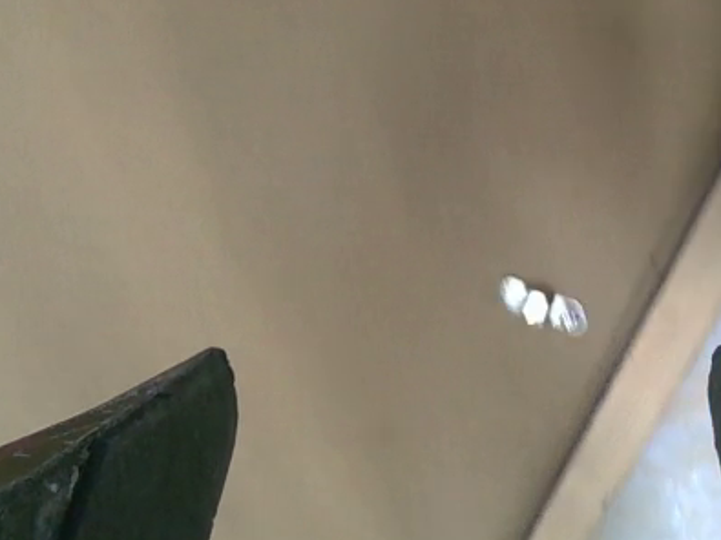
Q1. Could you work out the distance between point (705, 141) and point (626, 376) (millimeters)?
A1. The vector from point (705, 141) to point (626, 376) has a length of 72 mm.

Q2. I want to know how far point (373, 396) is from the camera. Use millimeters.
A2. Point (373, 396) is at a depth of 253 mm.

Q3. Which is further off, point (62, 301) or point (716, 504)?
A3. Between point (62, 301) and point (716, 504), the more distant from the lens is point (62, 301).

